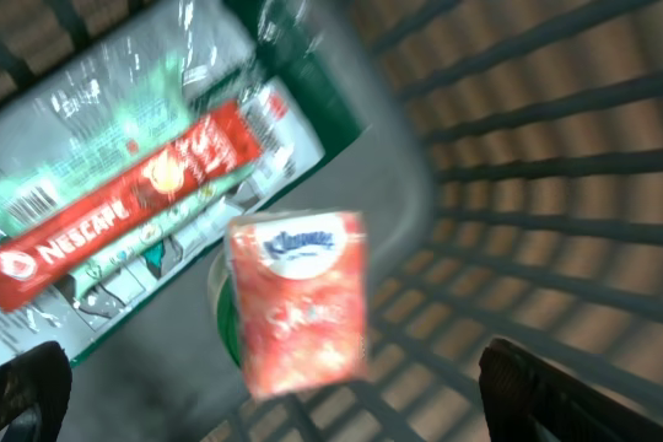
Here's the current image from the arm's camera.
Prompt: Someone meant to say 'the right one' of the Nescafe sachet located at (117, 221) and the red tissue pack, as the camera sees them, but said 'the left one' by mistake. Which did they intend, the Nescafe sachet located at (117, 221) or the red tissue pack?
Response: The red tissue pack

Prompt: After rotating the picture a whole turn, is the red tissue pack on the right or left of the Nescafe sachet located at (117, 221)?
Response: Right

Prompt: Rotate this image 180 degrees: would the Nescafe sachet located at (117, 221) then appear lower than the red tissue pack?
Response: Yes

